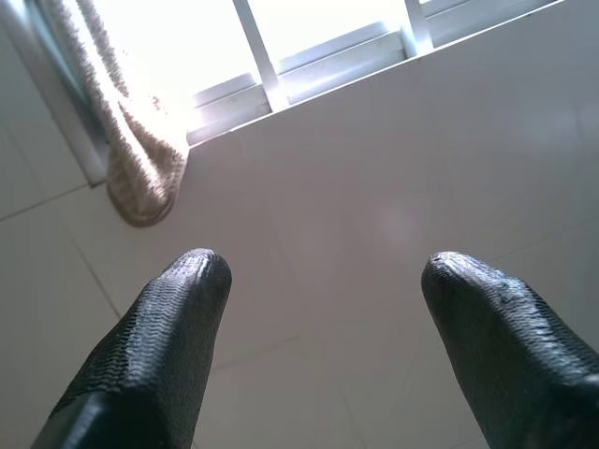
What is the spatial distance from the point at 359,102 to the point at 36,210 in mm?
328

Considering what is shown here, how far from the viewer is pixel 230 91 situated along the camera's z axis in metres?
0.443

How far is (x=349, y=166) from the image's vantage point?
386 millimetres

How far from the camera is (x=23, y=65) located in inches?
13.06

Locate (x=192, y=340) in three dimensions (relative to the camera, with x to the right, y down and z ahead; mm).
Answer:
(-20, 22, 72)

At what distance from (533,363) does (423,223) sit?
14.34 inches

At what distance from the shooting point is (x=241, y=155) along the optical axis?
0.371 meters

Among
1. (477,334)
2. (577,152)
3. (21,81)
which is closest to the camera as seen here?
(477,334)

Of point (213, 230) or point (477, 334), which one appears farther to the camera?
point (213, 230)

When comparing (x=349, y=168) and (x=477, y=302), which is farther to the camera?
(x=349, y=168)

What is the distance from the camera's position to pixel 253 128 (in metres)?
0.366

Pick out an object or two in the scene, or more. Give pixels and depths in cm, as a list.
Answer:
- beige cloth (132, 159): 32.3 cm

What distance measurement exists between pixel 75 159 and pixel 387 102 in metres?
0.302

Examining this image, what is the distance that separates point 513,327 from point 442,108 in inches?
14.05

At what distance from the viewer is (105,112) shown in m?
0.324

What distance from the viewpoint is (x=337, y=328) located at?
43.6 cm

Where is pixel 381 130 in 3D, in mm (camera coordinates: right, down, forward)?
(80, -94, 379)

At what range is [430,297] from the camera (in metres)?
0.101
